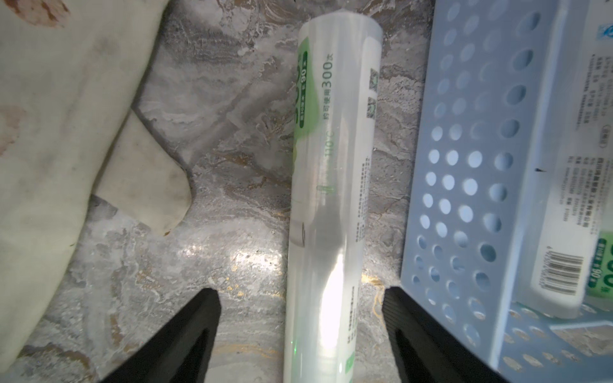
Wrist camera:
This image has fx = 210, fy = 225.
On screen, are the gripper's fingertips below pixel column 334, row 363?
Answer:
No.
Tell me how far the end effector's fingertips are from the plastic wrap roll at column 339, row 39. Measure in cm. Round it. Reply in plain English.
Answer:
The Euclidean distance from the gripper fingertips to the plastic wrap roll at column 339, row 39 is 12 centimeters.
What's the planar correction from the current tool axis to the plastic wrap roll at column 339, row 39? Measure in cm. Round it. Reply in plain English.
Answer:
The alignment correction needed for the plastic wrap roll at column 339, row 39 in the gripper's frame is 2 centimeters to the right and 10 centimeters up.
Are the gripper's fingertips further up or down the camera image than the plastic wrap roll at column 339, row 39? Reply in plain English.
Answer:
The gripper's fingertips are further down in the camera image.
